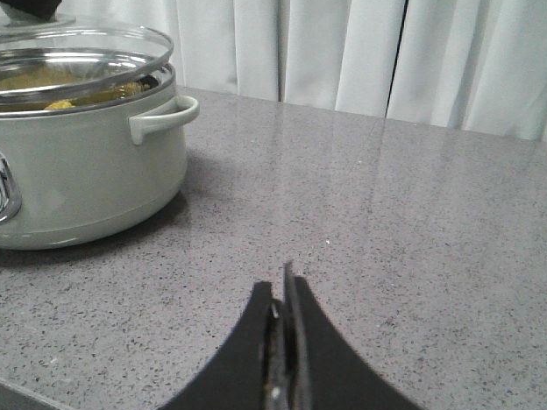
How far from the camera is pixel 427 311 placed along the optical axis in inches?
13.70

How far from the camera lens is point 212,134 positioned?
64.7 centimetres

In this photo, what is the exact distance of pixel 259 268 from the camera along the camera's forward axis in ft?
1.259

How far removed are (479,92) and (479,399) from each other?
533 mm

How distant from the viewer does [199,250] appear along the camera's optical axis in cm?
40.2

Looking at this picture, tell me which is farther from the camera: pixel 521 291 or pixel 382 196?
pixel 382 196

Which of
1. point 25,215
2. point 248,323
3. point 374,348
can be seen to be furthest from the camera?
point 25,215

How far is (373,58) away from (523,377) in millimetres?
544

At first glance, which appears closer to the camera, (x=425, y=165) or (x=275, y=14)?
(x=425, y=165)

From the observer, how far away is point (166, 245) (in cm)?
40.6

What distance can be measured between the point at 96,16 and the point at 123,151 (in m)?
0.651

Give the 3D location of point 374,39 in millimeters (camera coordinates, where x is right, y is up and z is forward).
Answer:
(163, 266, 693)

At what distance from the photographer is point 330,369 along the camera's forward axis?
0.074m

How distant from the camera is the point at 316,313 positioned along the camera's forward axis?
9.4 centimetres

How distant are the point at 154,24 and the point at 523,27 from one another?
0.631m

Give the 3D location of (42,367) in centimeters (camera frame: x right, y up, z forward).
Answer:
(-15.2, -10.7, 29.0)

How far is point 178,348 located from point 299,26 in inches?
23.44

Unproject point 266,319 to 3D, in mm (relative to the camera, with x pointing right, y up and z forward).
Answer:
(-1, -24, 91)

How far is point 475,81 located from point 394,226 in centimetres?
37.0

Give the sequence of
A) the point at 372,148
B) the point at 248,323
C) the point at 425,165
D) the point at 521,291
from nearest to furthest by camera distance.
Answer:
the point at 248,323, the point at 521,291, the point at 425,165, the point at 372,148

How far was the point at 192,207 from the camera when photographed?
0.466 m

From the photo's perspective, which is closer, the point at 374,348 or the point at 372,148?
the point at 374,348

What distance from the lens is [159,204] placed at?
422 millimetres
